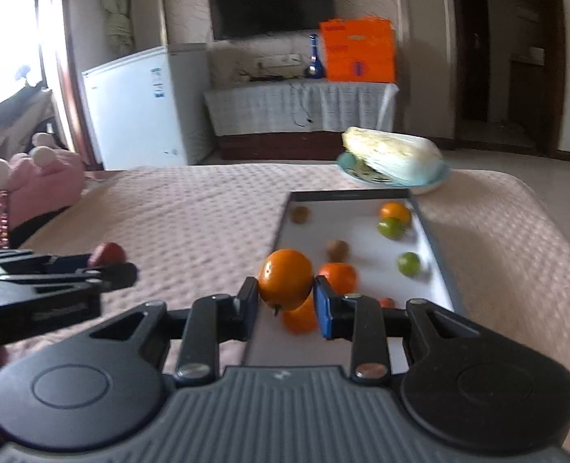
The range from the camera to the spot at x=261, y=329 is 275 mm.
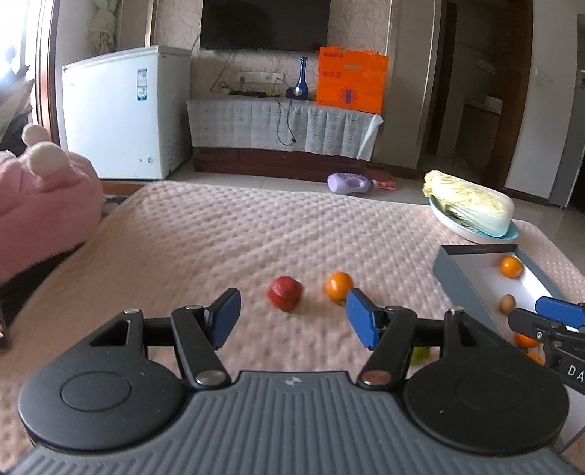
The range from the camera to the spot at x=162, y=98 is 1411 mm.
